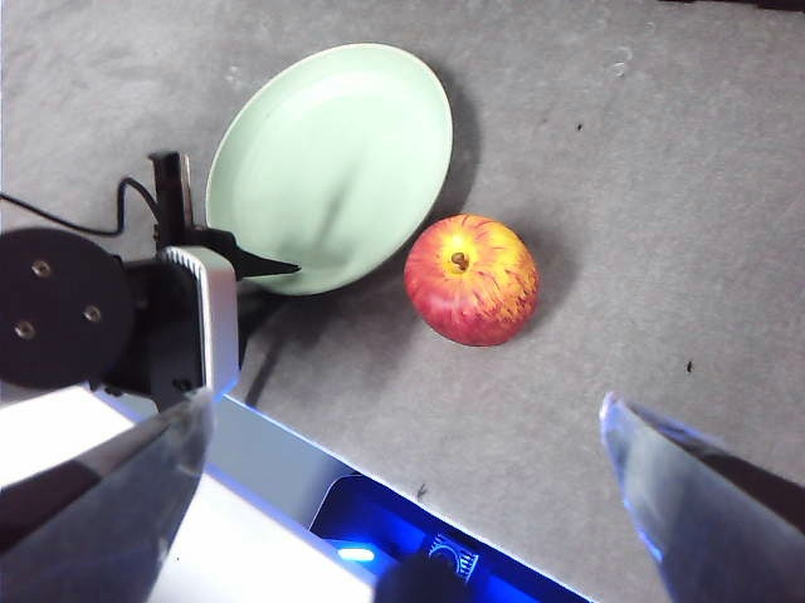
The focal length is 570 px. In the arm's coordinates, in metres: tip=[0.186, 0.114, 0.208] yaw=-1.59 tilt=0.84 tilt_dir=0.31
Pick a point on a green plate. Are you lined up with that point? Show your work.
Green plate: pixel (331, 162)
Where the gripper would land if lowered straight down: (536, 488)
Gap right in the image ≈ -0.137 m
Gap up in the image ≈ 0.242 m
Image right, in the arm's axes = (cos(yaw), sin(yaw)) = (cos(-1.59), sin(-1.59)) = (-0.019, -1.000)
Image up, in the arm's axes = (-sin(yaw), cos(yaw)) = (1.000, -0.019)
Move = gap right × image right + gap up × image up = -0.137 × (-0.019, -1.000) + 0.242 × (1.000, -0.019) = (0.245, 0.132) m
Target = tip + move = (0.186, 0.114) + (0.245, 0.132) = (0.431, 0.246) m
Length of the move = √(0.245² + 0.132²) = 0.278 m
Lined up (within 0.02 m)? 0.278 ≥ 0.02, so no
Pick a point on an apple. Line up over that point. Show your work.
Apple: pixel (471, 270)
Where the gripper would land if lowered straight down: (536, 488)
Gap right in the image ≈ -0.016 m
Gap up in the image ≈ 0.103 m
Image right, in the arm's axes = (cos(yaw), sin(yaw)) = (cos(-1.59), sin(-1.59)) = (-0.019, -1.000)
Image up, in the arm's axes = (-sin(yaw), cos(yaw)) = (1.000, -0.019)
Move = gap right × image right + gap up × image up = -0.016 × (-0.019, -1.000) + 0.103 × (1.000, -0.019) = (0.103, 0.014) m
Target = tip + move = (0.186, 0.114) + (0.103, 0.014) = (0.289, 0.128) m
Length of the move = √(0.103² + 0.014²) = 0.104 m
Lined up already (within 0.02 m)? 0.104 ≥ 0.02, so no
